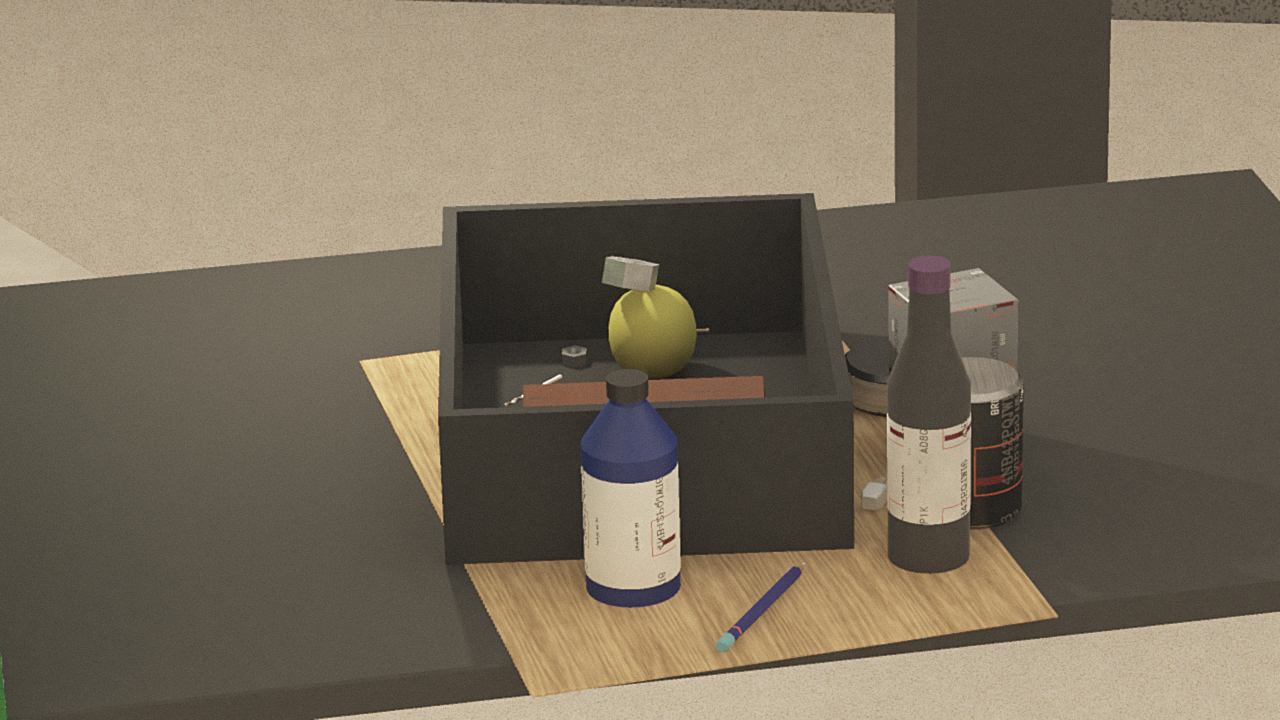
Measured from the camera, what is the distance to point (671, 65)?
6324mm

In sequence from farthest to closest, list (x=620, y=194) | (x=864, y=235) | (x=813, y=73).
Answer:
(x=813, y=73) > (x=620, y=194) > (x=864, y=235)

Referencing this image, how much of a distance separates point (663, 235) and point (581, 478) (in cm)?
39.7

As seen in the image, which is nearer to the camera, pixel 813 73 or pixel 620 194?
pixel 620 194

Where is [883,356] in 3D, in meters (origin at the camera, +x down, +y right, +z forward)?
(-0.003, 0.192, 3.281)

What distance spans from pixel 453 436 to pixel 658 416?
15.7 cm

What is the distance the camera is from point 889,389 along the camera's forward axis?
298.1 centimetres

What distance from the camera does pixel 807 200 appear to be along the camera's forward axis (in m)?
3.356

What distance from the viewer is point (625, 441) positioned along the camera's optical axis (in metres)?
2.936

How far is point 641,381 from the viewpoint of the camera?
2.938 meters

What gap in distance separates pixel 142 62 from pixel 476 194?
2.570 feet

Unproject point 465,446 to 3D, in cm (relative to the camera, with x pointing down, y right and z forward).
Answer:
(6.2, -12.6, 301.1)

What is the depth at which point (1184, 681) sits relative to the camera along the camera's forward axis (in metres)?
4.530

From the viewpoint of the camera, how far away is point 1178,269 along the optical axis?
11.533 feet

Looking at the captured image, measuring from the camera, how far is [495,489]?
302.6 cm

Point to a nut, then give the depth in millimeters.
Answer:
[630, 273], 3275 millimeters

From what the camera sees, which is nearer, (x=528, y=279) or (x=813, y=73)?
(x=528, y=279)

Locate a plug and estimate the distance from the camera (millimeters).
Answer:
[875, 494], 3106 millimeters

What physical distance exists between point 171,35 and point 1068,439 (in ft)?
11.486
